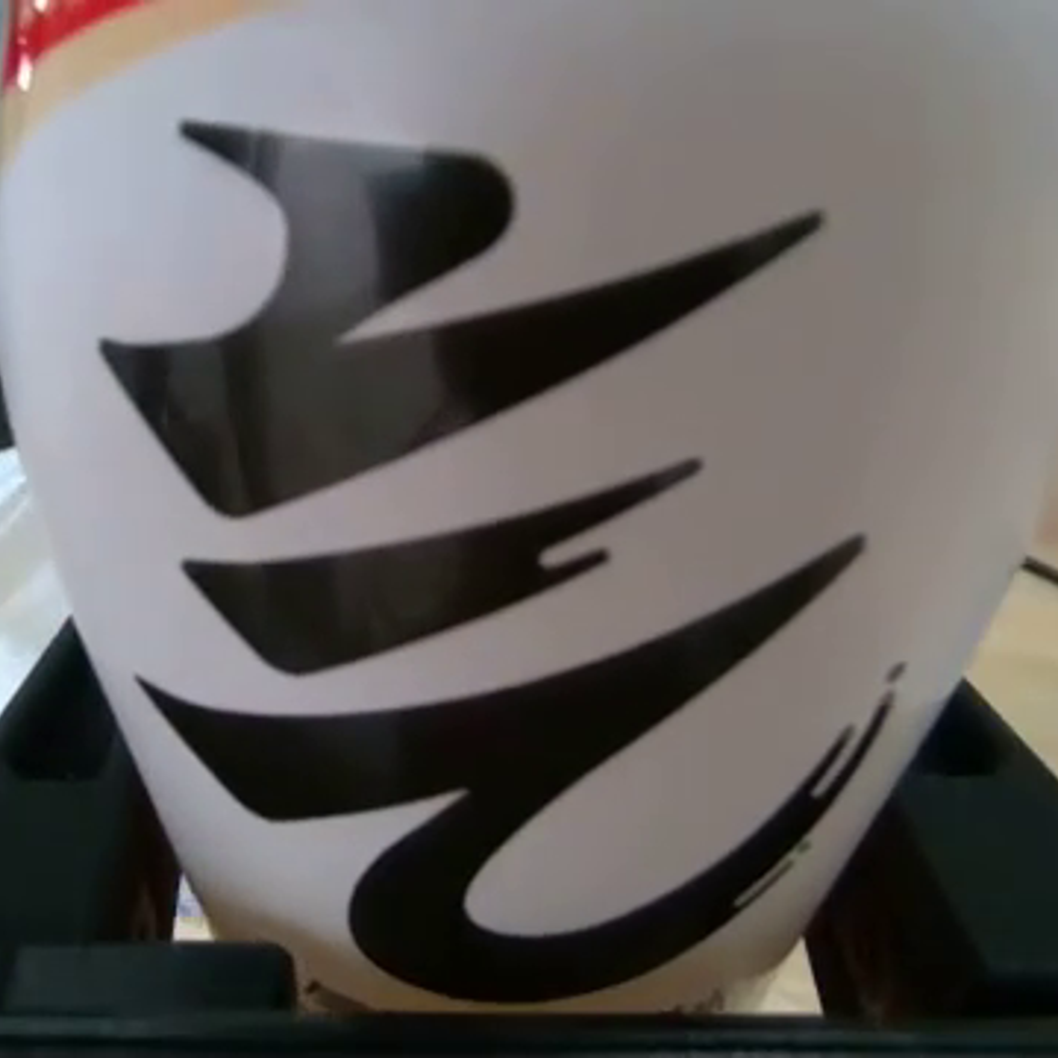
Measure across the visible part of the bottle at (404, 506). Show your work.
True size ≈ 6.5 cm
Edges: (39, 506), (1038, 506)
Size in the image = 1038 - 39 = 999 px
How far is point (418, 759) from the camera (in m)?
0.062
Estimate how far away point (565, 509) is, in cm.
5.3
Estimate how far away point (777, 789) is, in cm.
6.4
